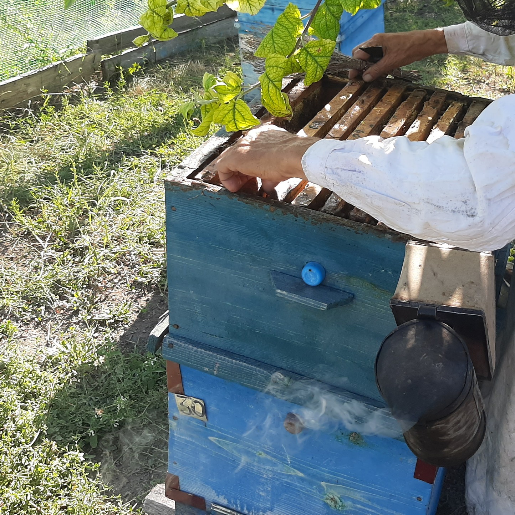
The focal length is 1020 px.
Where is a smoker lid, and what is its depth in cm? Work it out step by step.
Location: (423, 371)
Edges: (417, 421), (428, 319)
Size in the image = √((428 − 417)² + (421 − 319)²) = 103 px
Actual size ≈ 12.1 cm
Depth = focal length × actual size ÷ size in the image = 1020 × 12.1 ÷ 103 = 119.8 cm
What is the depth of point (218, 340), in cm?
151.2
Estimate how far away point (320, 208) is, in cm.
140.0
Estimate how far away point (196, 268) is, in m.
1.477
